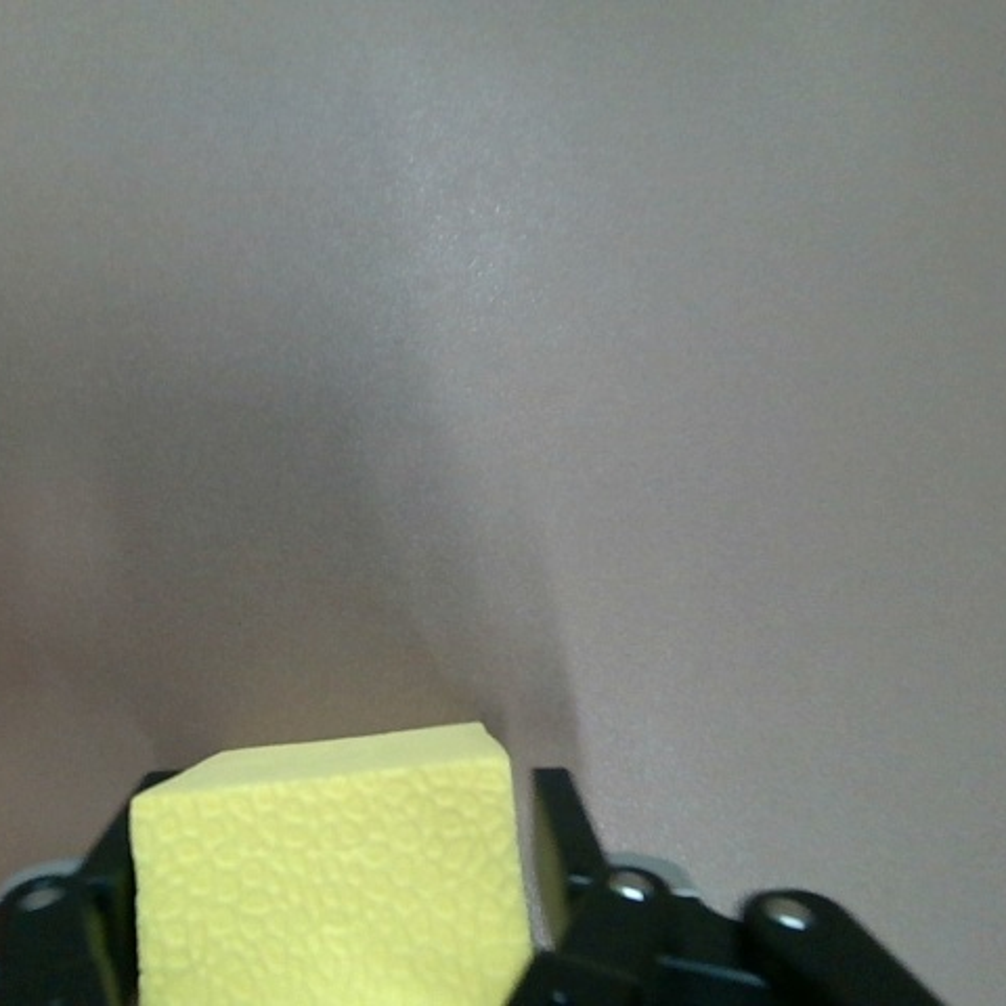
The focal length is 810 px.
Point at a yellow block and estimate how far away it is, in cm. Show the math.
Position in the image: (332, 875)
Endpoints: (137, 882), (520, 862)
Size in pixels = √((520 − 137)² + (882 − 862)²) = 384 px
Actual size ≈ 5.7 cm
Depth = focal length × actual size ÷ size in pixels = 810 × 5.7 ÷ 384 = 12.0 cm
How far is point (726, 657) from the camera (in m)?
0.185
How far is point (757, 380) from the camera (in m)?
0.197
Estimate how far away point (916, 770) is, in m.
0.180
